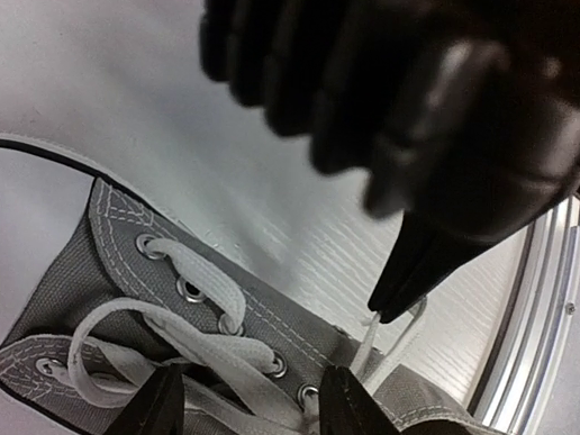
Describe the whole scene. A grey canvas lace-up shoe with metal eyelets lies on a pale surface, with its white laces loose. A dark, ridged gripper part reaches in from the upper right, its pointed tip at one of the laces. Two more dark tips show at the bottom edge, and there are light, parallel rails or strips at the right.
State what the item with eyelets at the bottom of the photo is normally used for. It is a shoe, normally worn to cover and protect a foot.
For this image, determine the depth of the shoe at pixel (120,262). 100 mm.
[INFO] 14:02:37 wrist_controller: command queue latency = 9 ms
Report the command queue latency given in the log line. 9 ms
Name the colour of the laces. The laces are white.
